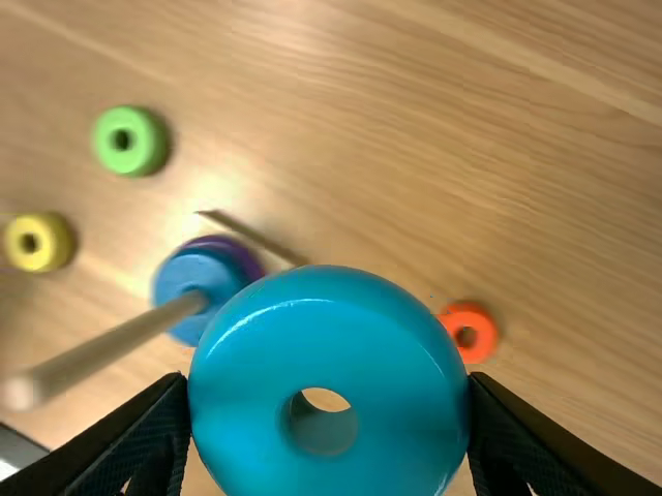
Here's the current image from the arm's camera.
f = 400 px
[request] closest to cam between the surface at [203, 279] and the peg at [103, 351]? Return JSON.
[reply] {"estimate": "peg at [103, 351]"}
[request] Check the photo: how much farther is the surface at [146, 297] than the surface at [535, 313] (cm)? Return JSON.
[reply] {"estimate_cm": 4.4}
[request] Is the surface at [314, 81] further back in the scene than the surface at [81, 257]? Return JSON.
[reply] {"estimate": false}
[request] How much distance separates the camera from the surface at [16, 132] (cm)? Return JSON.
[reply] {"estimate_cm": 33.0}
[request] please estimate depth for the surface at [524, 33]
Give it in cm. Return JSON.
[reply] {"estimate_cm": 26.4}
[request] Please give distance of the peg at [103, 351] from the surface at [203, 279]. Give it in cm. Return JSON.
[reply] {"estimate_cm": 8.9}
